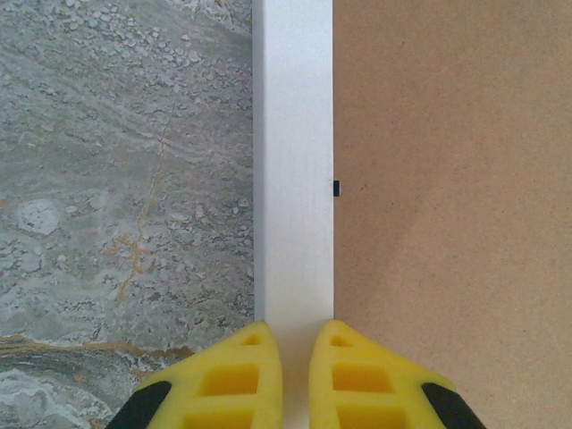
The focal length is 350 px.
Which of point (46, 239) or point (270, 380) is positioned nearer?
point (270, 380)

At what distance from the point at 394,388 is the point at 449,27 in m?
0.12

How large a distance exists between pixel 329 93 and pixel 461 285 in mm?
86

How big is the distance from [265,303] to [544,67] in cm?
13.8

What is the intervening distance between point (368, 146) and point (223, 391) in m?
0.09

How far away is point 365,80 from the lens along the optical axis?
0.388 ft

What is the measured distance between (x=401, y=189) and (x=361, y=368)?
70 mm

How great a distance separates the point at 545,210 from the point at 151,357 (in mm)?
152

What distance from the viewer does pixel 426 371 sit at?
66 mm

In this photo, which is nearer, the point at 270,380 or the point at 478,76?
the point at 270,380

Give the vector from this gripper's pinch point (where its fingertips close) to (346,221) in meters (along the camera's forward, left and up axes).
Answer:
(0.025, -0.017, 0.033)

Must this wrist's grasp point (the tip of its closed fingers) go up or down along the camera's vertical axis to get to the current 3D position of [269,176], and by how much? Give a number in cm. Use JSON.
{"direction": "up", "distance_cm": 4.5}

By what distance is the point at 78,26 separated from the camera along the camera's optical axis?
100 millimetres

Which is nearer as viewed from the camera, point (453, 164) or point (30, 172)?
point (30, 172)

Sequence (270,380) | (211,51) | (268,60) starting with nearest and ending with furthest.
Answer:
(270,380) < (268,60) < (211,51)

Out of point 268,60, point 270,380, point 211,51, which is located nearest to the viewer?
point 270,380

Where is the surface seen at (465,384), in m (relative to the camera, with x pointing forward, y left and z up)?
(0.129, -0.065, -0.063)

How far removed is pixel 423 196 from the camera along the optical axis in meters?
0.12

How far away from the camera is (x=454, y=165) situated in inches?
4.97

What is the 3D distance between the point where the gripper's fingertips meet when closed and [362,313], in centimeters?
3.6

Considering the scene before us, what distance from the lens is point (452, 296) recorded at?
12.7 centimetres

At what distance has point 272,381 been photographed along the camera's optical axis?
6.3cm

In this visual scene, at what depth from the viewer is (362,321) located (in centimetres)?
12.0

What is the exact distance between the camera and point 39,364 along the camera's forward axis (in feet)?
0.33

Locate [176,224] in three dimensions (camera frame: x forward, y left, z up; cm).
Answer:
(10.7, 3.5, -0.3)

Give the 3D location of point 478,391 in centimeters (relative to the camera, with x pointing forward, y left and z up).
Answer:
(13.0, -7.1, -6.7)

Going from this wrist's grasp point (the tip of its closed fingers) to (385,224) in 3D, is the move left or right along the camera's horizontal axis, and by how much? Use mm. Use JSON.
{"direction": "right", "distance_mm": 32}
